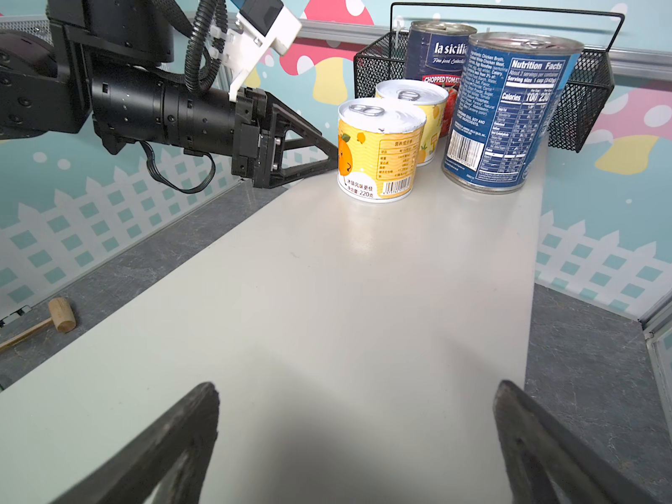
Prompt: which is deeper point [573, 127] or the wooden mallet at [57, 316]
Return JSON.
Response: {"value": "wooden mallet at [57, 316]"}

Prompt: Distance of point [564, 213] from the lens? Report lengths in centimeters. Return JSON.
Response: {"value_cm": 56.3}

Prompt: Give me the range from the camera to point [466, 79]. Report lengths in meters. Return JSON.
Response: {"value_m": 0.229}

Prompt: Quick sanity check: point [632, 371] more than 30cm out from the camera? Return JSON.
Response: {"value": true}

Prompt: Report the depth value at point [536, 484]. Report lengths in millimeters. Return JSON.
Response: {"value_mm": 76}

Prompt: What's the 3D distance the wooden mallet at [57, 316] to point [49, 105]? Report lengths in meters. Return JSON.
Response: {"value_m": 0.523}

